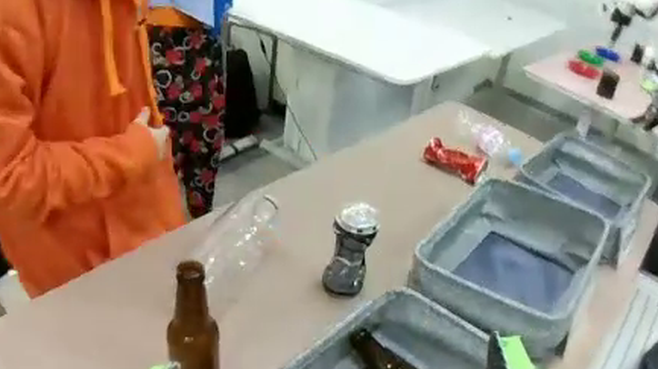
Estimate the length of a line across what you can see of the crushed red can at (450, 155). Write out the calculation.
Real span ≈ 12.3 cm
Endpoints: (427, 144), (483, 172)
Span in the image = √((483 − 427)² + (172 − 144)²) = 63 px
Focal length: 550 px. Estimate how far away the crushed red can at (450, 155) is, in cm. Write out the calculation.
Depth = focal length × real span ÷ span in the image = 550 × 12.3 ÷ 63 = 107.4 cm
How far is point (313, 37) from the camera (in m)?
1.627
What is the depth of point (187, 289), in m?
0.493
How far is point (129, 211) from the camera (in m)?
0.908
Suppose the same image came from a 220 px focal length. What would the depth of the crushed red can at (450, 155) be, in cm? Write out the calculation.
Depth = focal length × real span ÷ span in the image = 220 × 12.3 ÷ 63 = 43.0 cm
